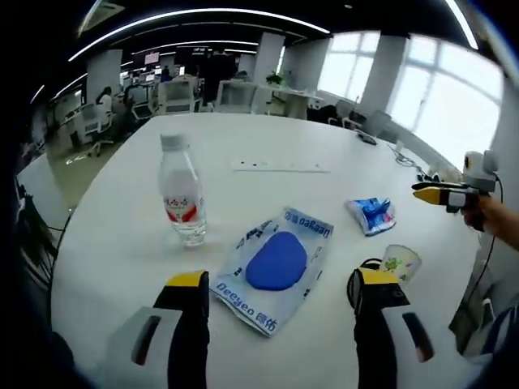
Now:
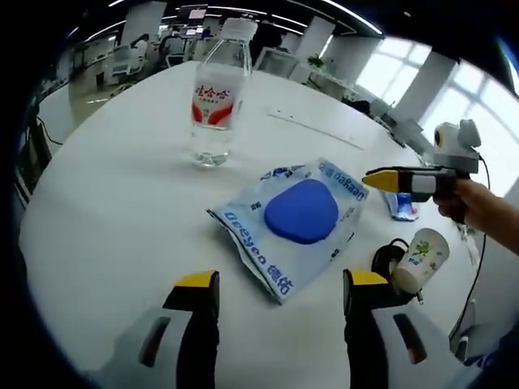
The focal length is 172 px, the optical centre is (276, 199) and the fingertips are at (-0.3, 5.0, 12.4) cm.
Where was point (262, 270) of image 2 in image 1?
[252, 319]
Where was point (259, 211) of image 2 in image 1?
[242, 274]
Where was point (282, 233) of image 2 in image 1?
[263, 287]
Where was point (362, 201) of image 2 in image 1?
[329, 237]
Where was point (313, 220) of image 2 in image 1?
[286, 268]
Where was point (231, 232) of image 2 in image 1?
[224, 299]
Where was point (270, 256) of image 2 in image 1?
[256, 307]
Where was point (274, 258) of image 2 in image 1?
[260, 308]
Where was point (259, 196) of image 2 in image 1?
[239, 262]
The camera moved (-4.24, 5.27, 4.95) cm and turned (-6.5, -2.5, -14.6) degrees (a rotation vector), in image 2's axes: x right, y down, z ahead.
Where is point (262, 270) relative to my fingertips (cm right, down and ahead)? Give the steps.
Same point in image 1: (252, 319)
Lens distortion: too large to triangulate
Estimated depth ≈ 13.1 cm
Right of the camera ≈ -1.1 cm
Down from the camera ≈ 5.8 cm
Offset = (right, down, depth) - fingertips = (-1.1, 5.8, 13.1) - (-0.3, 5.0, 12.4) = (-0.8, 0.8, 0.7) cm
Is that point where the fingertips would close? maybe
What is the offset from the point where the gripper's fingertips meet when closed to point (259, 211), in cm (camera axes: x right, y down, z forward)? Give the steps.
Same point in image 1: (242, 274)
Lens distortion: too large to triangulate
Estimated depth ≈ 17.9 cm
Right of the camera = (x - centre x) · depth / focal length = (259 - 276) · 17.9 / 172 = -1.8 cm
Down from the camera = (y - centre y) · depth / focal length = (211 - 199) · 17.9 / 172 = 1.2 cm
Offset = (right, down, depth) - fingertips = (-1.8, 1.2, 17.9) - (-0.3, 5.0, 12.4) = (-1.5, -3.8, 5.5) cm
Is that point where the fingertips would close? no
